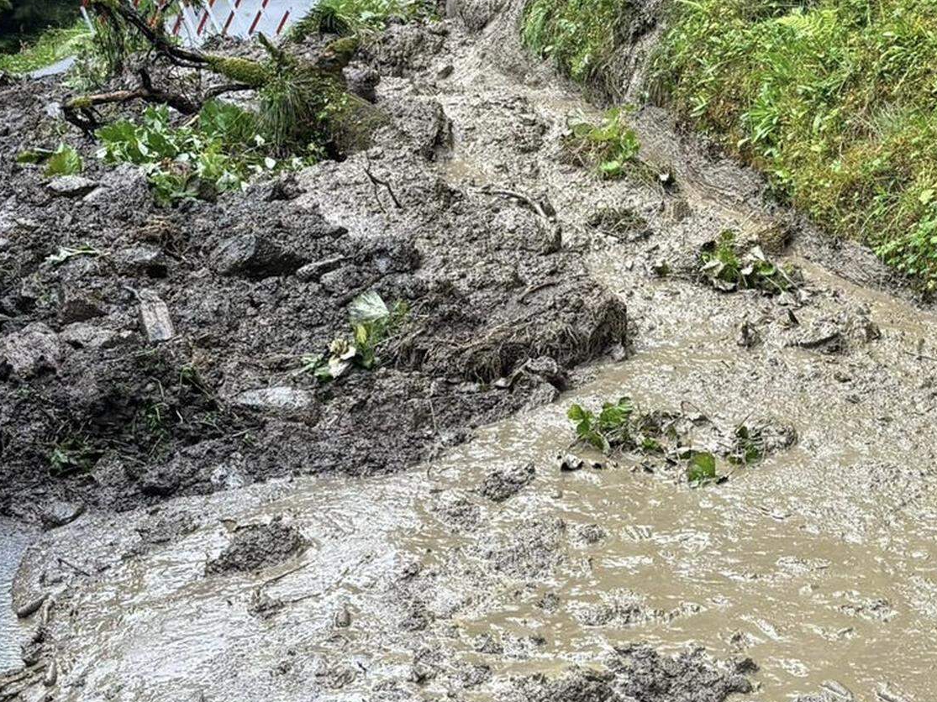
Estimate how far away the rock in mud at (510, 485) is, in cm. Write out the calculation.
Edges: (480, 494), (534, 464)
Actual span ≈ 30.3 cm
Span in the image = sqrt((534 - 480)^2 + (494 - 464)^2) = 62 px
Focal length ≈ 1080 px
Depth = focal length * actual span / span in the image = 1080 * 30.3 / 62 = 527.8 cm
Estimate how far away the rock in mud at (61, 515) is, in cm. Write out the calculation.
Edges: (40, 521), (82, 506)
Actual span ≈ 21.7 cm
Span in the image = sqrt((82 - 40)^2 + (521 - 506)^2) = 45 px
Depth = focal length * actual span / span in the image = 1080 * 21.7 / 45 = 520.8 cm
